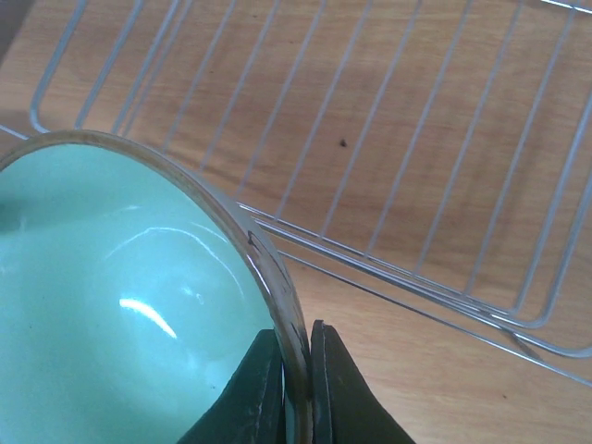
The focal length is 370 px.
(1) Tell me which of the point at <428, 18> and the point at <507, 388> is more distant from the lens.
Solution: The point at <428, 18>.
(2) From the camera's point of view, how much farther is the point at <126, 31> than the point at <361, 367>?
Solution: Roughly 0.059 metres.
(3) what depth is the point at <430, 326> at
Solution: Roughly 0.230 metres.
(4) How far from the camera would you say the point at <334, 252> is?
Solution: Roughly 0.243 metres.
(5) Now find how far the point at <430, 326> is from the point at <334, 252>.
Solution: Roughly 0.077 metres.
